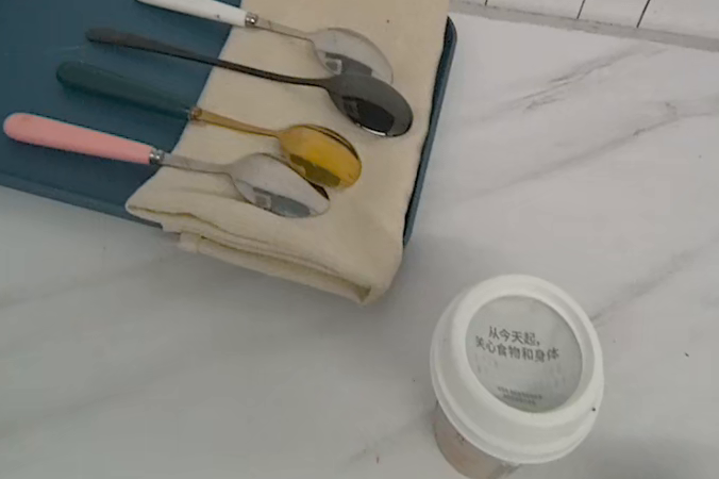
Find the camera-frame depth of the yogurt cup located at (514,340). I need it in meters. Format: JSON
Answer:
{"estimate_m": 0.299}
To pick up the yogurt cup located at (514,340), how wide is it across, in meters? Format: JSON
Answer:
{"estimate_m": 0.066}
